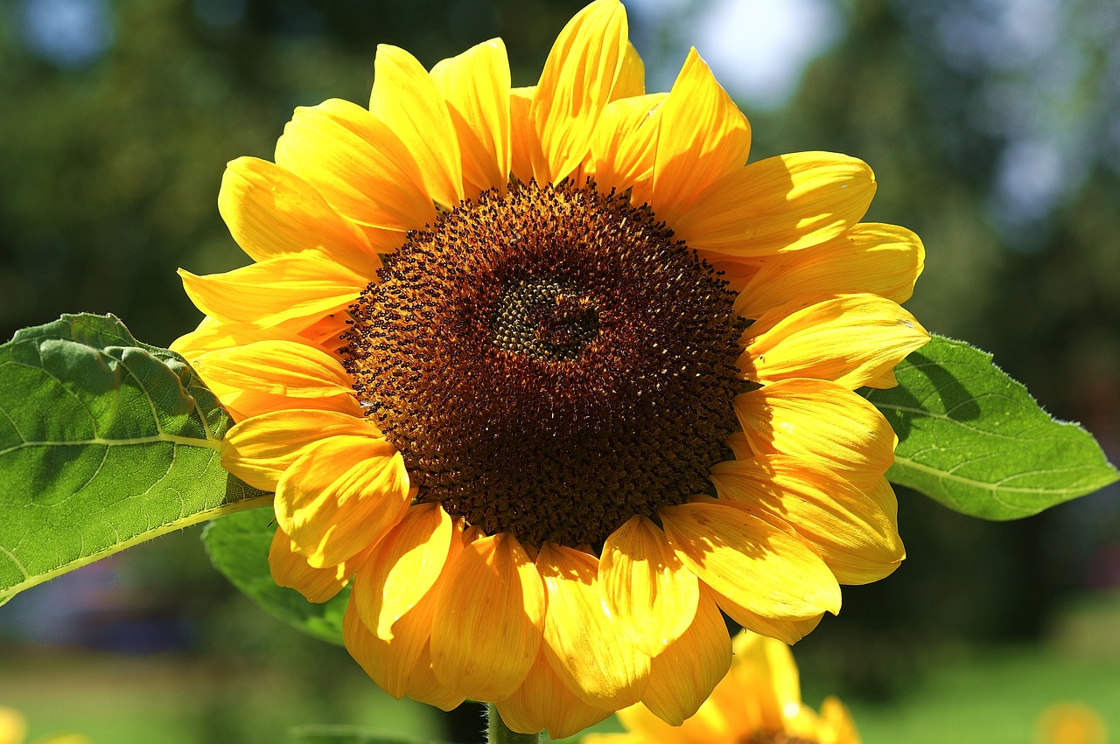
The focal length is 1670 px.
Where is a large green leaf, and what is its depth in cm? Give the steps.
Position in the image: (256, 579)
Edges: (212, 521), (342, 643)
Size in pixels = sqrt((342 - 212)^2 + (643 - 521)^2) = 178 px
Physical size: about 4.0 cm
Distance = focal length * physical size / size in pixels = 1670 * 4.0 / 178 = 37.5 cm
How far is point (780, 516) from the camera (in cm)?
31.5
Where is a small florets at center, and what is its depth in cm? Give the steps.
Position in the image: (548, 364)
Edges: (350, 313), (732, 411)
Size in pixels = sqrt((732 - 350)^2 + (411 - 313)^2) = 394 px
Physical size: about 8.0 cm
Distance = focal length * physical size / size in pixels = 1670 * 8.0 / 394 = 33.9 cm
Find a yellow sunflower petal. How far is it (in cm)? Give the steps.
Position in the image: (779, 205)
Edges: (675, 232), (872, 180)
Size in pixels = sqrt((872 - 675)^2 + (232 - 180)^2) = 204 px
Physical size: about 4.1 cm
Distance = focal length * physical size / size in pixels = 1670 * 4.1 / 204 = 33.6 cm
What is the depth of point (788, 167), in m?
0.337
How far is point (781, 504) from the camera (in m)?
0.316
